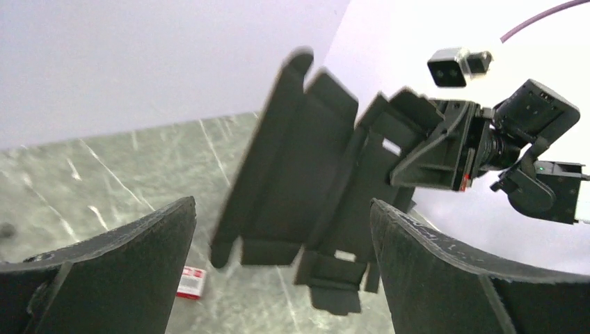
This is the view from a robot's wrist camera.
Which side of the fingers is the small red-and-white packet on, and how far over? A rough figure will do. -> The horizontal offset in the image from the tool tip to the small red-and-white packet is 131 millimeters left.
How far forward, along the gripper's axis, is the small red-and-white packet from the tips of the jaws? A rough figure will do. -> The approach-axis offset between the TCP and the small red-and-white packet is 40 millimeters.
